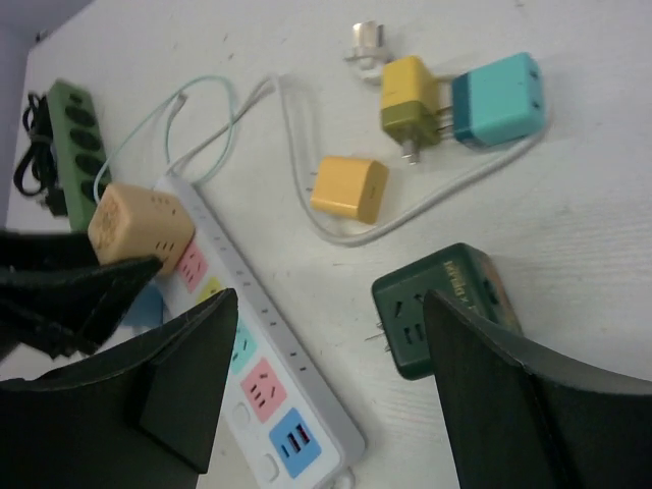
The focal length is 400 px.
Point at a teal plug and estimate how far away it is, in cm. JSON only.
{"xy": [499, 104], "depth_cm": 21.6}
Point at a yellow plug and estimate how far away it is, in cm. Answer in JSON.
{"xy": [349, 185], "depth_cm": 26.7}
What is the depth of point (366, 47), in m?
0.275
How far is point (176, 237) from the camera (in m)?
0.327
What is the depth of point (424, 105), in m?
0.237
